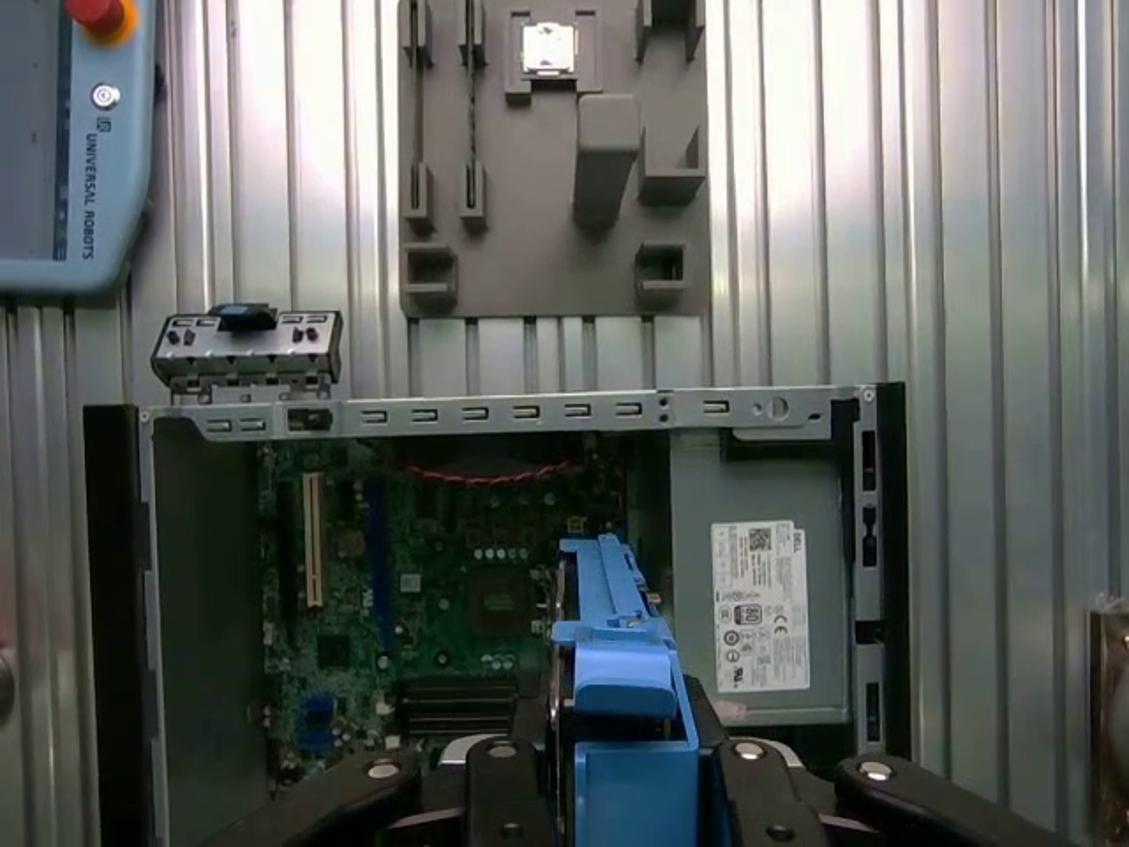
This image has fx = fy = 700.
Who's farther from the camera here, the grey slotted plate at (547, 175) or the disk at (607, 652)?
grey slotted plate
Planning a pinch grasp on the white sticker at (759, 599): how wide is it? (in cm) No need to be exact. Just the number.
4
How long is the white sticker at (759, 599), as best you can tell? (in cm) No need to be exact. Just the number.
8
